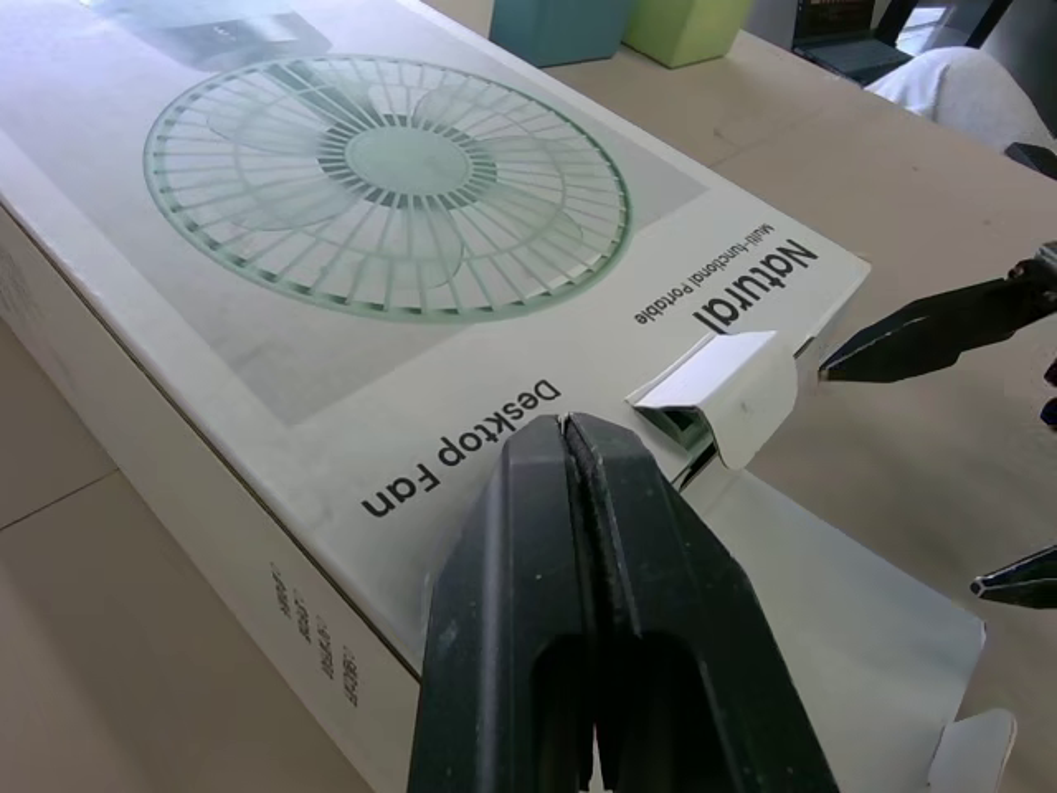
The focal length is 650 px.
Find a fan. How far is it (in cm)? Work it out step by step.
Location: (387, 189)
Edges: (145, 151), (628, 225)
Span in pixels = sqrt((628 - 145)^2 + (225 - 151)^2) = 489 px
True span ≈ 11.1 cm
Distance from the camera = focal length * true span / span in pixels = 650 * 11.1 / 489 = 14.8 cm
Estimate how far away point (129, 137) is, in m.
0.143
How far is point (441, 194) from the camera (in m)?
0.155
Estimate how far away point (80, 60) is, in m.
0.158
